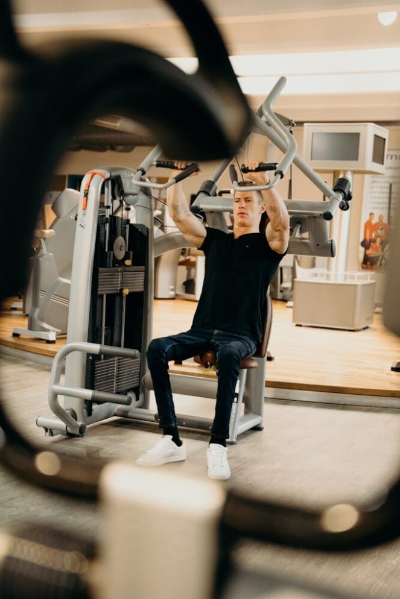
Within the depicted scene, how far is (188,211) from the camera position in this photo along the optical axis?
2.83 m

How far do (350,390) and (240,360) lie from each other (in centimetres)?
129

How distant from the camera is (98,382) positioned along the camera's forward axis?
2.98m

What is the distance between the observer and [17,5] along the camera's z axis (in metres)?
0.21

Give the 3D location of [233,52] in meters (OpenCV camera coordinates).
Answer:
(0.01, -0.10, 0.27)

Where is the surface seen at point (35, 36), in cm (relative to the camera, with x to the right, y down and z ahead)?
(-5, -8, 21)

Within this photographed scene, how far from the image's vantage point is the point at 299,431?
3.18 m

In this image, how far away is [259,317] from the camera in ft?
9.28

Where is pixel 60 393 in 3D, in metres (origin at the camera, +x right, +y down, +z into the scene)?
(-0.56, 0.38, 2.76)

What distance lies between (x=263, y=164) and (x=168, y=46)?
0.77 metres

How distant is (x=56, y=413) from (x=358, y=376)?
205 cm

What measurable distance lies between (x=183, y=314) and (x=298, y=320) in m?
1.12

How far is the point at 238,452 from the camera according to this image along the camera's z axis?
2805mm

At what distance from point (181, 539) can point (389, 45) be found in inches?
198

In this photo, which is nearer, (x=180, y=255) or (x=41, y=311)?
(x=41, y=311)

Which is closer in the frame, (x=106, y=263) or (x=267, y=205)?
(x=267, y=205)

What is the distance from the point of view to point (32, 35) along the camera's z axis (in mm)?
212

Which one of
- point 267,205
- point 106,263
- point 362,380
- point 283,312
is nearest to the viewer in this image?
point 267,205

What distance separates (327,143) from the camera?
17.1 ft

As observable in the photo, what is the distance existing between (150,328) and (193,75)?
3.04 metres

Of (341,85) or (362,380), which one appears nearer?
(362,380)

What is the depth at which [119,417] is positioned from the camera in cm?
334

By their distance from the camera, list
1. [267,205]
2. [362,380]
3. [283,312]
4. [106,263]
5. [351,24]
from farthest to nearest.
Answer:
[283,312] → [351,24] → [362,380] → [106,263] → [267,205]
